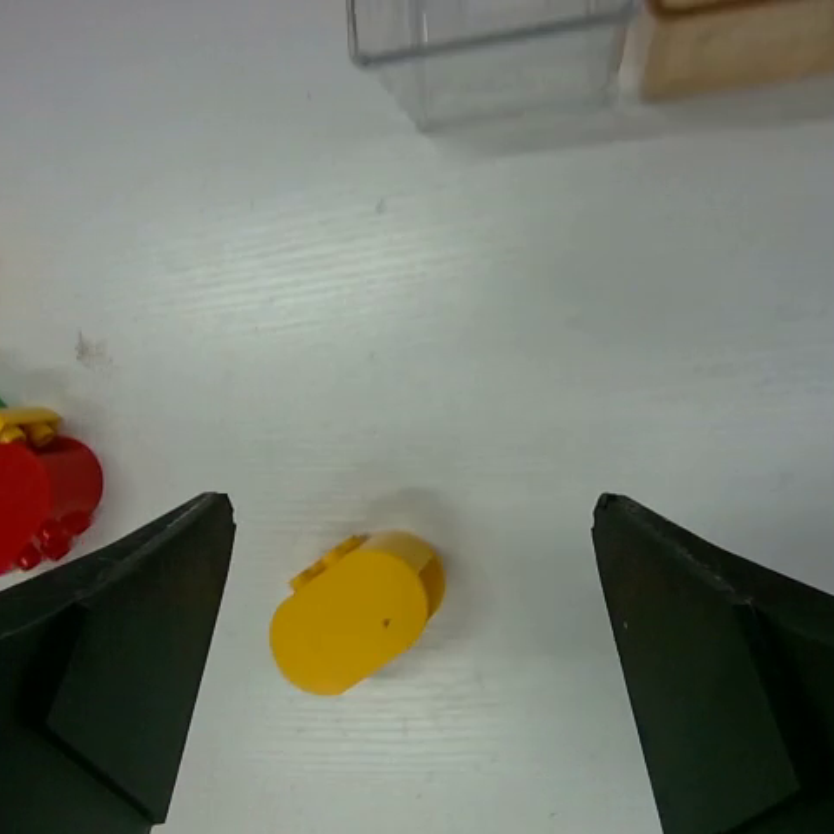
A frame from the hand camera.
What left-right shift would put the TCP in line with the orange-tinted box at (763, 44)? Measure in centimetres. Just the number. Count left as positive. -10.0
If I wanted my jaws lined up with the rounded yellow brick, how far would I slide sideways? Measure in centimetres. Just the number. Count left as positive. +1.8
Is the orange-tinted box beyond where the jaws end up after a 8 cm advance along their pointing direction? yes
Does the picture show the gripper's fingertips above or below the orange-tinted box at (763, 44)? below
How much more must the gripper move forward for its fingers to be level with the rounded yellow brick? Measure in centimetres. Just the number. 1.9
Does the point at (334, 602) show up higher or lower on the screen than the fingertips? lower
